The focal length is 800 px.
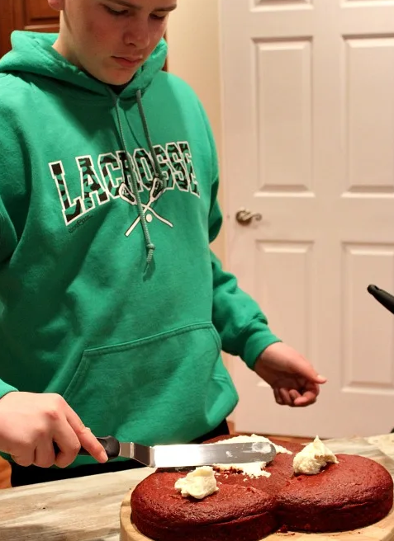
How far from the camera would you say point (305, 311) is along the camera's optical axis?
3.35 m

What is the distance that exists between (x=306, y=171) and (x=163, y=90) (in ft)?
6.29

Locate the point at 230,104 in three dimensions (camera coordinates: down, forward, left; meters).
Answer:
(-0.68, 3.27, -0.13)

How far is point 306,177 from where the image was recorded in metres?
3.25

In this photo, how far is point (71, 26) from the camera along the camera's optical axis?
1195 millimetres

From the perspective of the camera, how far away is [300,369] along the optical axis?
134 cm

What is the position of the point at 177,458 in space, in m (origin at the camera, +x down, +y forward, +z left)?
(0.25, 1.07, 0.03)

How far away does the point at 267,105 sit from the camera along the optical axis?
3.24 meters

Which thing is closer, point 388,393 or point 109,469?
point 109,469

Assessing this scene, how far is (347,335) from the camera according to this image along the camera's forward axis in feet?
10.9

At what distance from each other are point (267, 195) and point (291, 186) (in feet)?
0.34

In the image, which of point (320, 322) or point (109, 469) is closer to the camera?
point (109, 469)

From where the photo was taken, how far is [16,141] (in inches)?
44.6

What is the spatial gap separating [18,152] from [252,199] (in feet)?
7.33

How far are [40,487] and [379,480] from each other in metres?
0.49

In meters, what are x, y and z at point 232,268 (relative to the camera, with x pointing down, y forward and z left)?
(-0.01, 3.39, -0.15)

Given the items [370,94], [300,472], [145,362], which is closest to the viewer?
[300,472]

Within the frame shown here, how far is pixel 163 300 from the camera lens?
1257mm

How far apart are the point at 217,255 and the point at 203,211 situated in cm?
210

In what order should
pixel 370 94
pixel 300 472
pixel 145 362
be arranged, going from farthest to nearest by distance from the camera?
pixel 370 94 → pixel 145 362 → pixel 300 472

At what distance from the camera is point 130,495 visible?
1069 millimetres

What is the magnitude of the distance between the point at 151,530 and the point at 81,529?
138mm
